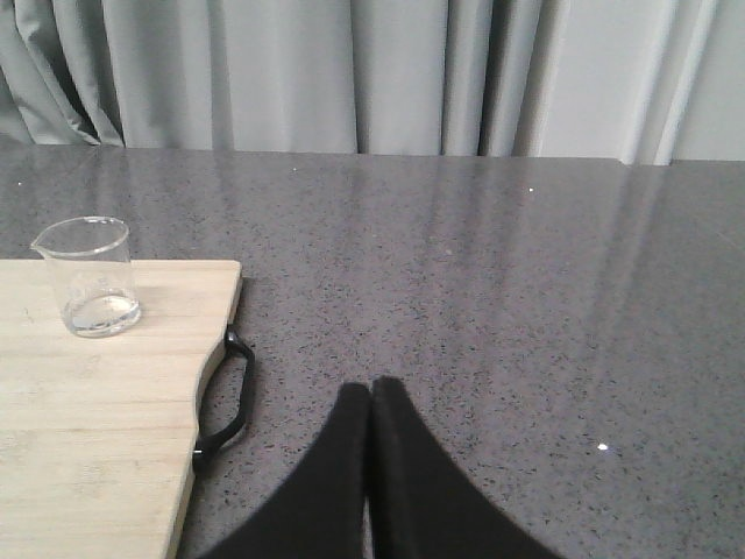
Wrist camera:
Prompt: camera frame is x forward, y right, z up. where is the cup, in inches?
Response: [13.3, -6.7, 0.4]

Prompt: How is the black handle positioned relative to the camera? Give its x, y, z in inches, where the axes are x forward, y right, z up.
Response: [11.4, -3.3, -3.5]

